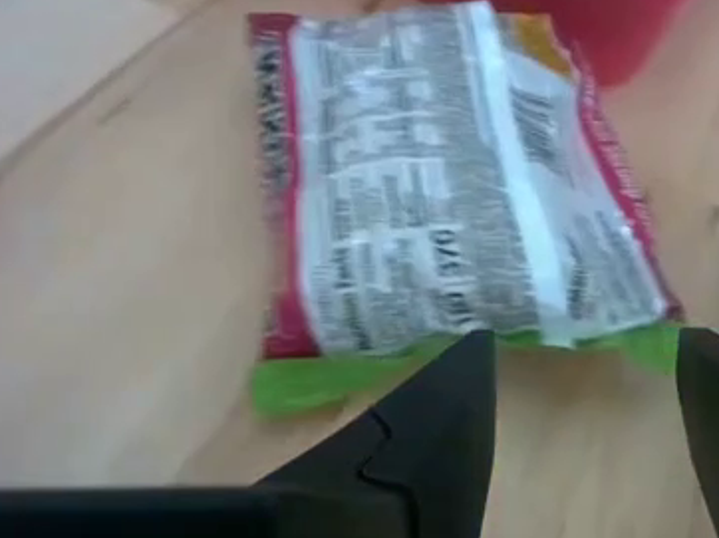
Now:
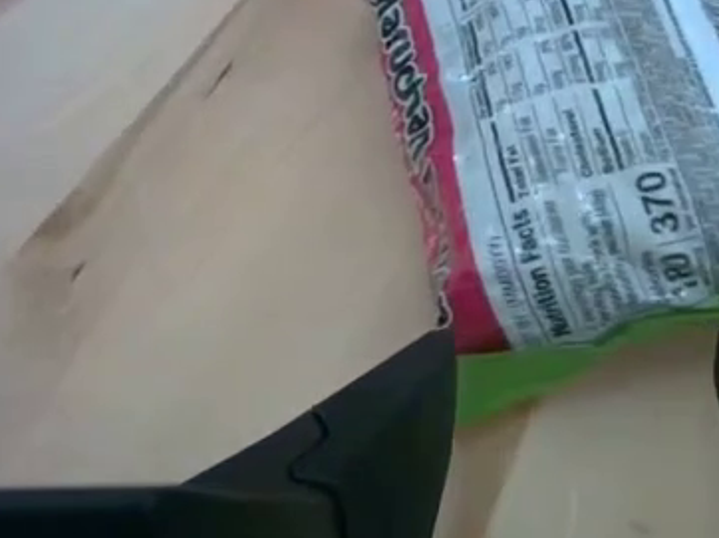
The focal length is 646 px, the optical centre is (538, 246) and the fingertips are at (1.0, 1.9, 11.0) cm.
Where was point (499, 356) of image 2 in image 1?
[312, 361]
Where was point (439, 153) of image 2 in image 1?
[288, 198]
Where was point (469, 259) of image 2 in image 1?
[297, 282]
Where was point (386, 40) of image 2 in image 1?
[262, 102]
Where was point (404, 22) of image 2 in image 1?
[279, 90]
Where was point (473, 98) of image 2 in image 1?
[321, 158]
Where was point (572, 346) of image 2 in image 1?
[371, 358]
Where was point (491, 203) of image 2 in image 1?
[320, 240]
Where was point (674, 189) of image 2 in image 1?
[461, 244]
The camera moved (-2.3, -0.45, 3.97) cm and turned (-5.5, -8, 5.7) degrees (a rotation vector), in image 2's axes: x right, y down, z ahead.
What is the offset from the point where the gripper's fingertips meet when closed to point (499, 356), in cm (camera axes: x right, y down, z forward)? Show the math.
Same point in image 1: (312, 361)
Lens distortion: small
Without the rotation = (312, 361) rotated by (5.5, 8, -5.7) degrees = (420, 311)
Parallax in x = 420 - 499 = -79 px
Pixels from centre = 420 - 538 = -118 px
Depth = (focal length × move right - pixels from centre × move ahead) / parallax = (646 × (-2.3) - (-118) × 3.97) / (-79) = (-1485.8 - (-468.46)) / (-79) = -1017.34 / (-79) = 12.9 cm
Right of the camera = (x - centre x) × depth / focal length = (499 - 538) × 12.9 / 646 = -0.8 cm
Down from the camera = (y - centre y) × depth / focal length = (356 - 246) × 12.9 / 646 = 2.2 cm
From the fingertips = (right, down, depth) - fingertips = (-0.8, 2.2, 12.9) - (1.0, 1.9, 11.0) = (-1.8, 0.3, 1.9) cm
Between the fingers? no
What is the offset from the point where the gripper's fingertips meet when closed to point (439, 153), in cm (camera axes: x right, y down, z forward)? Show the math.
Same point in image 1: (288, 198)
Lens distortion: small
Without the rotation = (288, 198) rotated by (5.5, 8, -5.7) degrees = (379, 158)
Parallax in x = 379 - 439 = -60 px
Pixels from centre = 379 - 538 = -159 px
Depth = (focal length × move right - pixels from centre × move ahead) / parallax = (646 × (-2.3) - (-159) × 3.97) / (-60) = (-1485.8 - (-631.23)) / (-60) = -854.57 / (-60) = 14.2 cm
Right of the camera = (x - centre x) × depth / focal length = (439 - 538) × 14.2 / 646 = -2.2 cm
Down from the camera = (y - centre y) × depth / focal length = (153 - 246) × 14.2 / 646 = -2.0 cm
From the fingertips = (right, down, depth) - fingertips = (-2.2, -2.0, 14.2) - (1.0, 1.9, 11.0) = (-3.2, -3.9, 3.2) cm
Between the fingers? no
